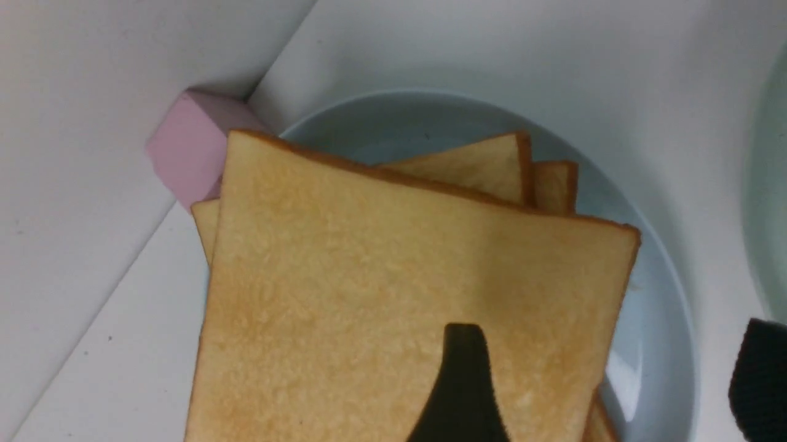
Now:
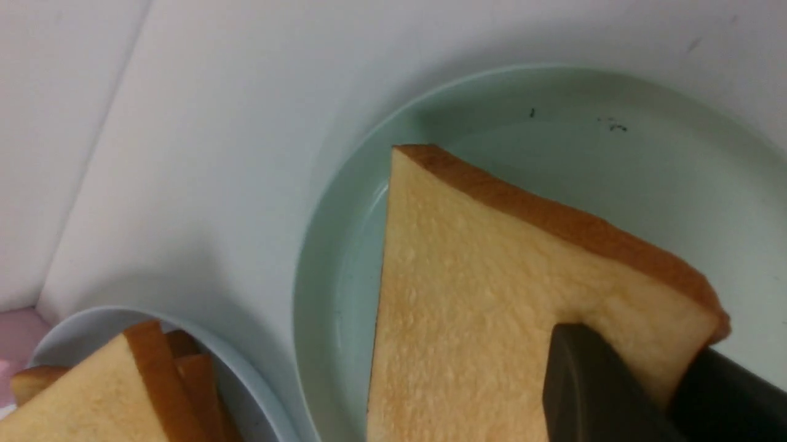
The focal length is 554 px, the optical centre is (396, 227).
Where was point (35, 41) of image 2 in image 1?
out of view
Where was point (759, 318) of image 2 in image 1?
out of view
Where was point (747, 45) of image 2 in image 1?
out of view
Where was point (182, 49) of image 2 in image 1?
out of view
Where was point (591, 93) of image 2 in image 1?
out of view
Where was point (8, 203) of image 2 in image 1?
out of view
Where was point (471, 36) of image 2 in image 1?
out of view
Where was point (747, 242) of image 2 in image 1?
out of view
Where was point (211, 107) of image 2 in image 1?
out of view
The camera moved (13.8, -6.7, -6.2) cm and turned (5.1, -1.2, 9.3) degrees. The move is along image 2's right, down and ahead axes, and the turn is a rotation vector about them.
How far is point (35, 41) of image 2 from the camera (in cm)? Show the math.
Same point in image 1: out of view, so can't triangulate
Depth by eye ≈ 23.4 cm
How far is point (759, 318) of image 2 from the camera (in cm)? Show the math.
Same point in image 1: out of view, so can't triangulate
Depth by eye ≈ 17.2 cm
